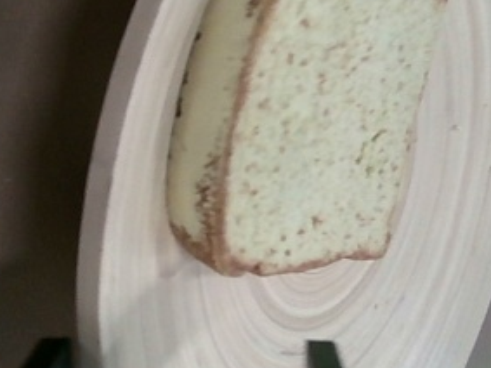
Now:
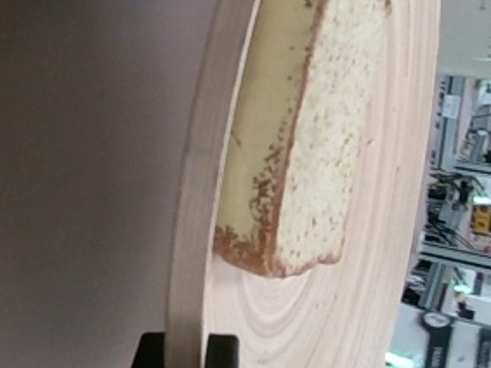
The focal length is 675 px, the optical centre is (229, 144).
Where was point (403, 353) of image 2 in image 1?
out of view
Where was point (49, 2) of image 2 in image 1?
out of view
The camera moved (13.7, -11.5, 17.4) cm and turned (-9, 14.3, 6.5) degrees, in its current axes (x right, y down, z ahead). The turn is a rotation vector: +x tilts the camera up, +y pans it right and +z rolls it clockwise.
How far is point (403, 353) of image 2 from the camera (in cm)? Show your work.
In image 1: out of view, so can't triangulate
Depth: about 110.5 cm
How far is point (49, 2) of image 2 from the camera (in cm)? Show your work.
In image 1: out of view, so can't triangulate
Depth: about 29.1 cm
